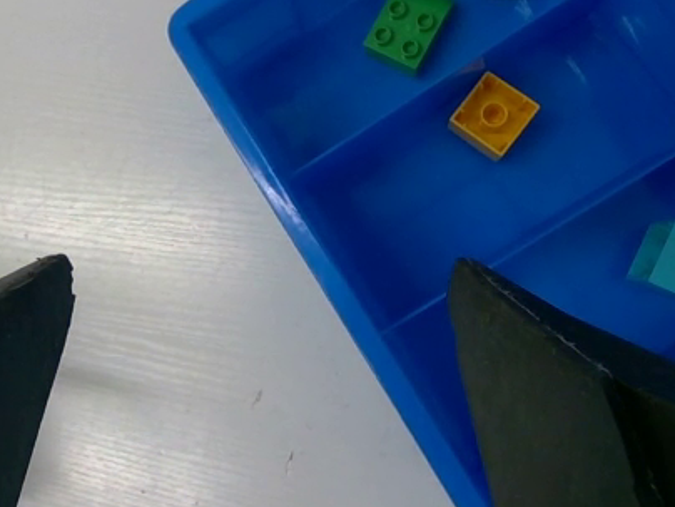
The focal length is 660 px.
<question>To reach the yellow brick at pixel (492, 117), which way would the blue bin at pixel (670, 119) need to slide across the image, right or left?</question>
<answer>left</answer>
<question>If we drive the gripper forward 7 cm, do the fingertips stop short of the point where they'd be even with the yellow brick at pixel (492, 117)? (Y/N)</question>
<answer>Y</answer>
